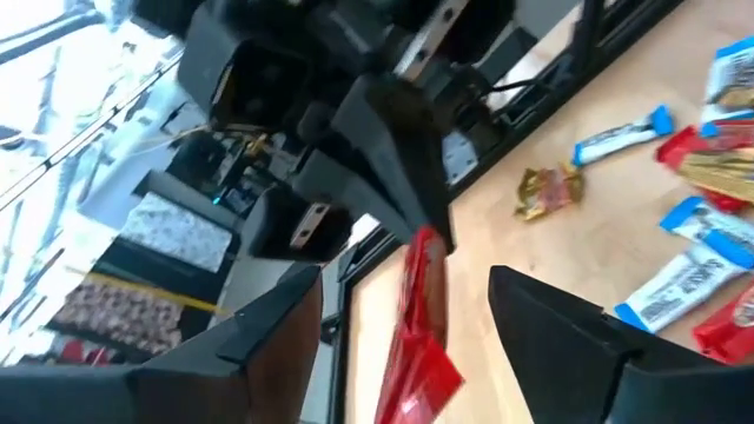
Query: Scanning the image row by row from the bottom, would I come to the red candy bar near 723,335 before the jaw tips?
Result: Yes
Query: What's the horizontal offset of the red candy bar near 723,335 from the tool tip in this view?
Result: Right: 8.0 in
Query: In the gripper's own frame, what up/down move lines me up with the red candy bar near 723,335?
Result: Down: 3.7 in
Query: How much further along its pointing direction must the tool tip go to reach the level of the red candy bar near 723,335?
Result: 3.9 in
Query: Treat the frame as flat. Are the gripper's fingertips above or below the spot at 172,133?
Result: Below
